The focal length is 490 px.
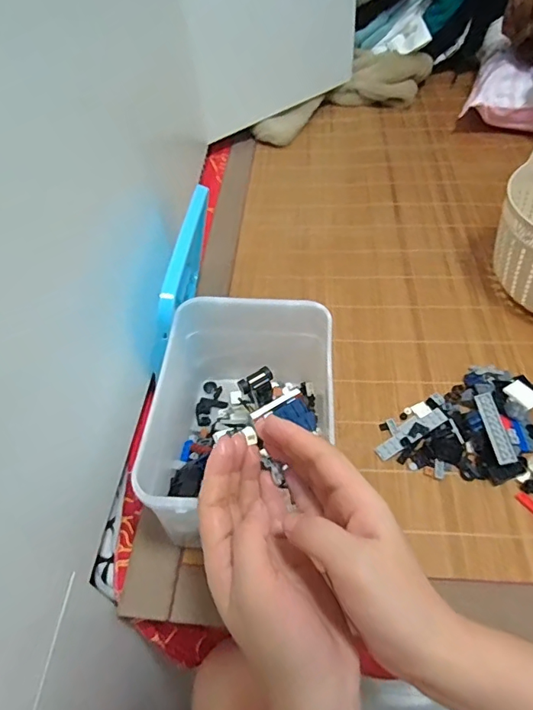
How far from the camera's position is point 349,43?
0.957m

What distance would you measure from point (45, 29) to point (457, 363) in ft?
2.256

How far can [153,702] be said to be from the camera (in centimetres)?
53.4

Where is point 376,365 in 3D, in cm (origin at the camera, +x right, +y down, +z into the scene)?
(12.6, 1.2, 56.4)

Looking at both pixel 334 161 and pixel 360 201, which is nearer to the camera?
pixel 360 201

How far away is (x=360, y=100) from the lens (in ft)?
3.284

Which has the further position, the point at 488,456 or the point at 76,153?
the point at 76,153

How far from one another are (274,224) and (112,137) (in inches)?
10.86

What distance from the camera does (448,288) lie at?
651mm

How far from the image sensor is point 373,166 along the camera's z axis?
0.843 meters

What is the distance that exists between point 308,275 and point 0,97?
0.459 metres

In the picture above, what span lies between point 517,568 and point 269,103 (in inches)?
34.00

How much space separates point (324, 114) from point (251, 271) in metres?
0.523

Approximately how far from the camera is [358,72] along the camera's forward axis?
985 millimetres

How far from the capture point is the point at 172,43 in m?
0.775

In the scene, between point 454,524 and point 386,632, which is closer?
point 386,632

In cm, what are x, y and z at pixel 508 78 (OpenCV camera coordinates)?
(42.1, -48.1, 85.1)

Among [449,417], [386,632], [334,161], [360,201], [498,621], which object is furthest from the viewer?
[334,161]

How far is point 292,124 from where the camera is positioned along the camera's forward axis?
0.926m

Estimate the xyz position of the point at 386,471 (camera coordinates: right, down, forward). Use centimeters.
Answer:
(11.8, 11.5, 48.1)

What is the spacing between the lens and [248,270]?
678 millimetres

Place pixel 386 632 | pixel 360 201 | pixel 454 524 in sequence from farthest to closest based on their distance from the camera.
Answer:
pixel 360 201
pixel 454 524
pixel 386 632

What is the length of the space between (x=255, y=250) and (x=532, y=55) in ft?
1.984
